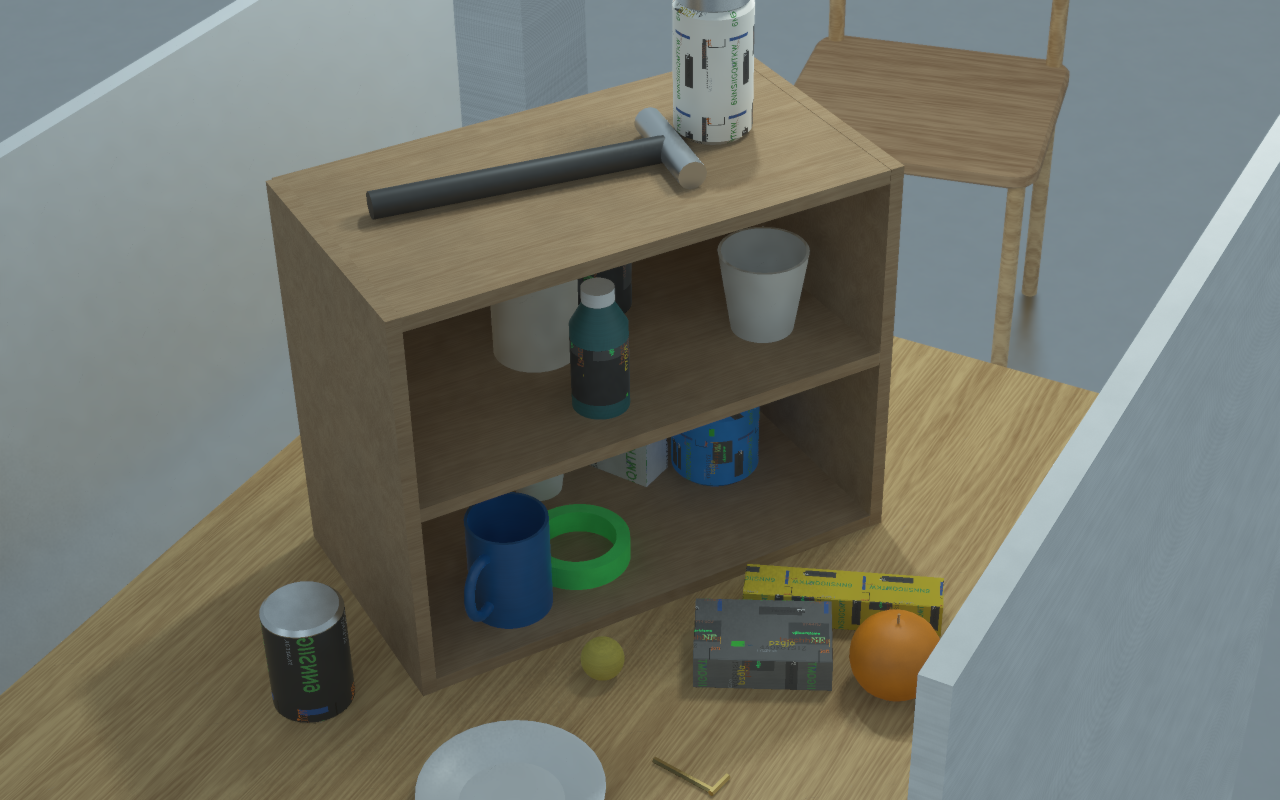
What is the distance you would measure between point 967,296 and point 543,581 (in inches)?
80.27

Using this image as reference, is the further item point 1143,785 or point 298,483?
point 298,483

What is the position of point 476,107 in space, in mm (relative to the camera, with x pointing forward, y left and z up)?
(4274, 335, 599)

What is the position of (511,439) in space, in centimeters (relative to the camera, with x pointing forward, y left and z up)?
(185.4, 11.4, -3.5)

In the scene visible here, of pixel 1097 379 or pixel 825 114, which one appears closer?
pixel 825 114

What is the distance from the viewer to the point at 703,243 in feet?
6.970

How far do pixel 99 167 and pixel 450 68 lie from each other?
60.3 centimetres

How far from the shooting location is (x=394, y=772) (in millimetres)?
1811

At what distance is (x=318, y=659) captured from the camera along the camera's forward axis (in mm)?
1817

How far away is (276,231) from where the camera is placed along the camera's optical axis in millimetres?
1863

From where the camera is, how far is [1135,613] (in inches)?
60.68

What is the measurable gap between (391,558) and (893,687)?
1.499 feet

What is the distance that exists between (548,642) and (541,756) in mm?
148

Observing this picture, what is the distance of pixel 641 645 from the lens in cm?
194.0

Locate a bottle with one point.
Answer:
(599,353)

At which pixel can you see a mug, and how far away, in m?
(507, 568), 1.898 m

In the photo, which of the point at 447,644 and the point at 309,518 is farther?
the point at 309,518

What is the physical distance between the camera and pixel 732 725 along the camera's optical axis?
185.2cm

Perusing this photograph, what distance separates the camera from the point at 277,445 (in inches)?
93.07
